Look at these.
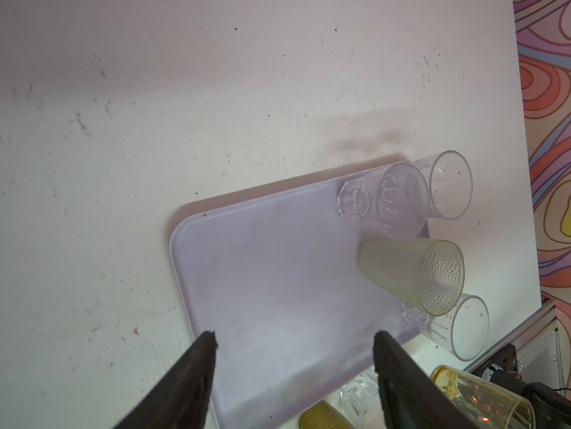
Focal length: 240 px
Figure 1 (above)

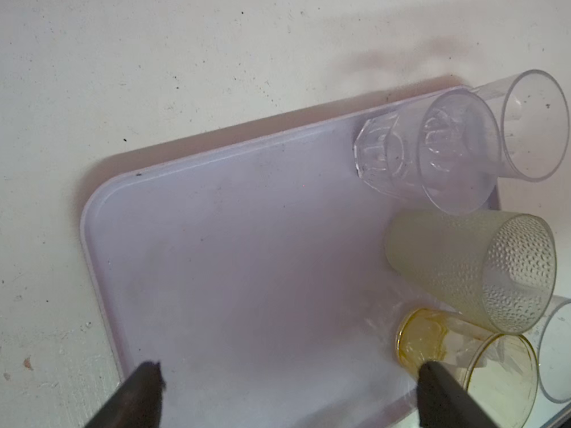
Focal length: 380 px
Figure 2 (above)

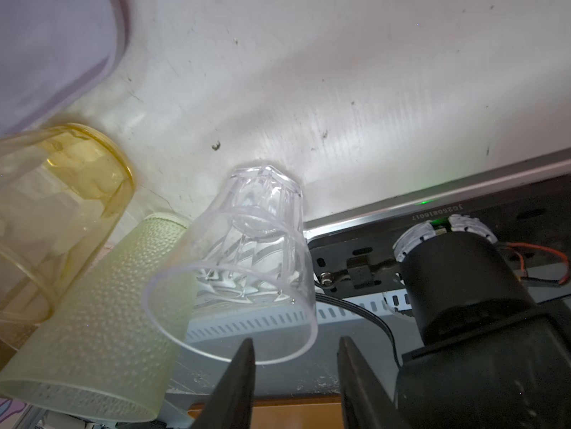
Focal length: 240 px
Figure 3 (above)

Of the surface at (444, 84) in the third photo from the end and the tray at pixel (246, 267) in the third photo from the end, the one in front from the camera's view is the tray at pixel (246, 267) in the third photo from the end.
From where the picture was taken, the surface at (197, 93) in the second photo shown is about twenty-seven centimetres away.
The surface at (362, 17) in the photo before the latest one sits thirty-two centimetres from the camera.
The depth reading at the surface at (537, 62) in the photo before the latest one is forty-two centimetres.
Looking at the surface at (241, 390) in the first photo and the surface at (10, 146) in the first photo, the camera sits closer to the surface at (10, 146) in the first photo.
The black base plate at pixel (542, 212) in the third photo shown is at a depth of fifteen centimetres.
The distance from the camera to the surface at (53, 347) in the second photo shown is twenty-six centimetres.
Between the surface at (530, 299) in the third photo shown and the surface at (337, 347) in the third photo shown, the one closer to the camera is the surface at (530, 299) in the third photo shown.
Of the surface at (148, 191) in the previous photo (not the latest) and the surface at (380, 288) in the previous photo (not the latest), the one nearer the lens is the surface at (148, 191) in the previous photo (not the latest).
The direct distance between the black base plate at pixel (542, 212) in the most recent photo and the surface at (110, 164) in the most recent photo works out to twenty-eight centimetres.
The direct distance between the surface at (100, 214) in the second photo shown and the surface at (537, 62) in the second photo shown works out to forty-eight centimetres.
